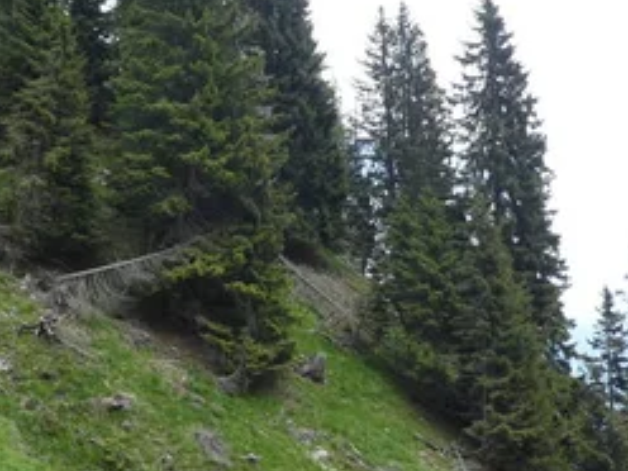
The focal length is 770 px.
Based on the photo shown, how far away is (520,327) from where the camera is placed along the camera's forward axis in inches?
1091

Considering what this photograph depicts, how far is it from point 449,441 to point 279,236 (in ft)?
31.9

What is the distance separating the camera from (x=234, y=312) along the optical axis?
2292 centimetres

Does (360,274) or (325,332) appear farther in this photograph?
(360,274)

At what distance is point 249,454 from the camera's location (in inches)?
757

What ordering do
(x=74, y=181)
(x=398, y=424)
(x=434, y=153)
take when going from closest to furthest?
(x=74, y=181)
(x=398, y=424)
(x=434, y=153)

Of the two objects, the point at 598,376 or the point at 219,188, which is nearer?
the point at 219,188

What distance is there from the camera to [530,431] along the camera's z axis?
1017 inches

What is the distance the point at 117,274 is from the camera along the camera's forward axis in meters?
21.9

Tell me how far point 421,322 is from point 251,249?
923cm

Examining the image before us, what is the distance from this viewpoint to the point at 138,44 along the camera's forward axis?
23227 millimetres

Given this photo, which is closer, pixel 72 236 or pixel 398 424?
pixel 72 236

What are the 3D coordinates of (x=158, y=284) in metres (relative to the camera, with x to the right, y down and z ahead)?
(-4.68, 1.46, 22.35)

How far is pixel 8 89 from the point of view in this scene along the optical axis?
77.1 ft

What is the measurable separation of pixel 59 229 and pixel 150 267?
2.90 metres

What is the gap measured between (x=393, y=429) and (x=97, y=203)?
38.8 feet

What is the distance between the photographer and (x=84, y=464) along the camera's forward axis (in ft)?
52.7

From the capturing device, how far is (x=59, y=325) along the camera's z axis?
19.3 metres

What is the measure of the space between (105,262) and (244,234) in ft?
14.1

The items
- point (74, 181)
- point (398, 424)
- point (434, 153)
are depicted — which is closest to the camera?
point (74, 181)

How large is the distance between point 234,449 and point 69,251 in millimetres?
7840

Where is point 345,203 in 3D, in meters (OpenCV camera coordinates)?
(1.49, -1.70, 41.54)

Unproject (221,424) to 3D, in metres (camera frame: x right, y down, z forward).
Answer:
(-2.47, 4.90, 19.81)
